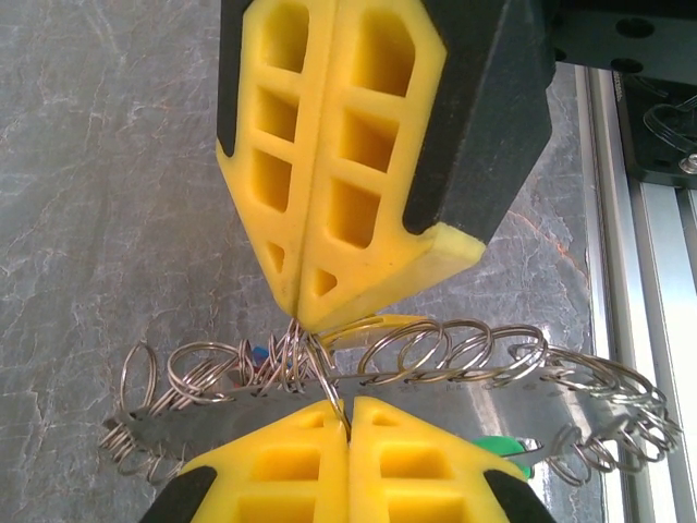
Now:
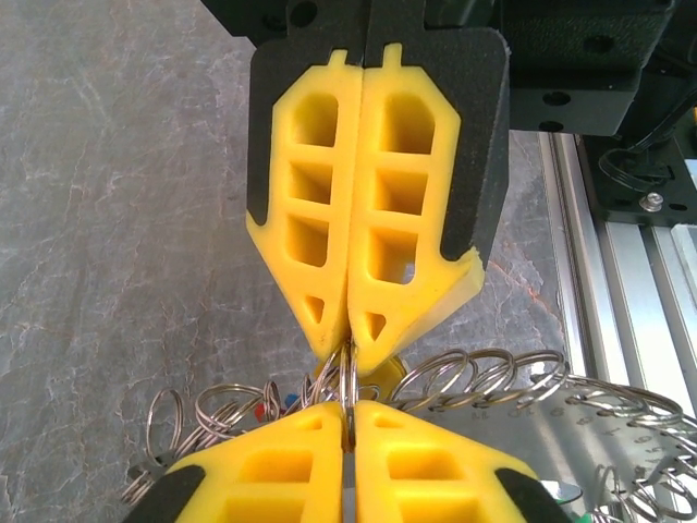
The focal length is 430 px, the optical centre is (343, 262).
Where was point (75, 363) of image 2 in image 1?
[100, 290]
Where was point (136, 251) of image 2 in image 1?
[159, 183]
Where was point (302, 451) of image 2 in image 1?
on the gripper
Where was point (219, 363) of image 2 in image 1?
[243, 299]
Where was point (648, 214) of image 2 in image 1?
[686, 176]
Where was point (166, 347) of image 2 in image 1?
[189, 280]
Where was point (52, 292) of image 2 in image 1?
[75, 220]
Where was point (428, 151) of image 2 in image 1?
moved
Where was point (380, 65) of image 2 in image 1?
out of view
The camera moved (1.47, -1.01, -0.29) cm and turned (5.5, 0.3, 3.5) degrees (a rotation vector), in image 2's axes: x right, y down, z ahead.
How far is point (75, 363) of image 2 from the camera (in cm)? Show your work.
In image 1: (100, 290)
Lens distortion: small
Without the rotation = (100, 290) rotated by (-5.5, -0.3, -3.5) degrees = (97, 347)
Parallax in x = 97 − 75 = 22 px
Pixels from centre = 97 − 343 = -246 px
Depth = (focal length × move right − pixels from centre × move ahead) / parallax = (430 × 1.47 − (-246) × (-0.29)) / 22 = (632.1 − 71.34) / 22 = 560.76 / 22 = 25.5 cm
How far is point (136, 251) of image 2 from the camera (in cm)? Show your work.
In image 1: (159, 183)
Lens distortion: small
Without the rotation = (159, 183) rotated by (-5.5, -0.3, -3.5) degrees = (155, 236)
Parallax in x = 155 − 136 = 19 px
Pixels from centre = 155 − 343 = -188 px
Depth = (focal length × move right − pixels from centre × move ahead) / parallax = (430 × 1.47 − (-188) × (-0.29)) / 19 = (632.1 − 54.52) / 19 = 577.58 / 19 = 30.4 cm
